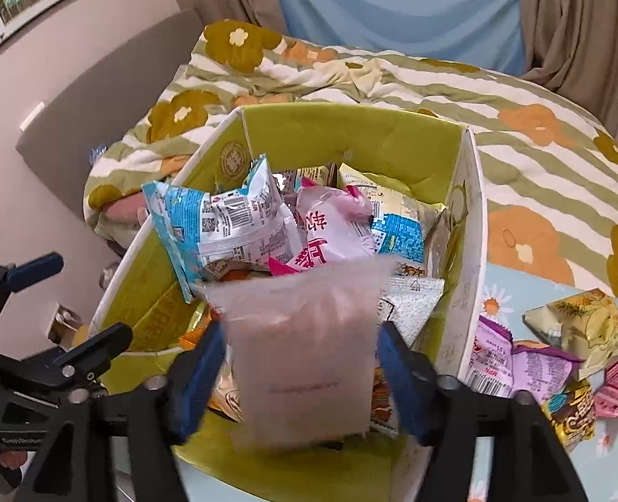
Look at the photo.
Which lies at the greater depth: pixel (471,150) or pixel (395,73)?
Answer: Between pixel (471,150) and pixel (395,73), the more distant from the lens is pixel (395,73).
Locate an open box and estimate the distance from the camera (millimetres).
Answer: (345,130), 262mm
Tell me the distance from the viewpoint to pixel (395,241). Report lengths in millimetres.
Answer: Pixel (395,241) lies at roughly 212mm from the camera.
